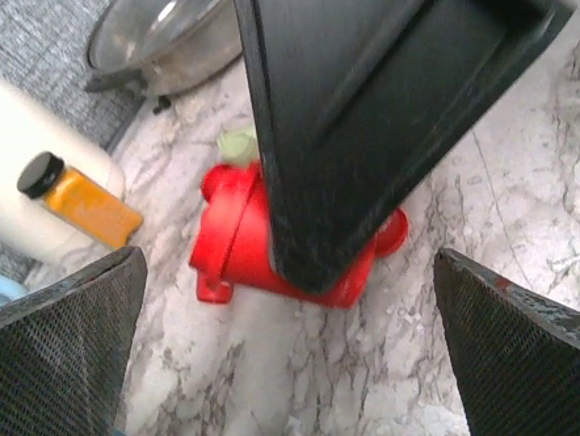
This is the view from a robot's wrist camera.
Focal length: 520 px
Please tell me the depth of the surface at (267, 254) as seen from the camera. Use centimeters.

Roughly 12.8 cm from the viewpoint.

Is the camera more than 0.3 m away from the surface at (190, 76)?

yes

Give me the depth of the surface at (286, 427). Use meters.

0.305 m.

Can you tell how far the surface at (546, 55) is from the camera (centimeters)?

The surface at (546, 55) sits about 34.3 cm away.

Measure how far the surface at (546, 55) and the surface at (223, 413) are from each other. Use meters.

It comes to 0.321 m.

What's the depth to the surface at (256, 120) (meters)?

That's 0.112 m.

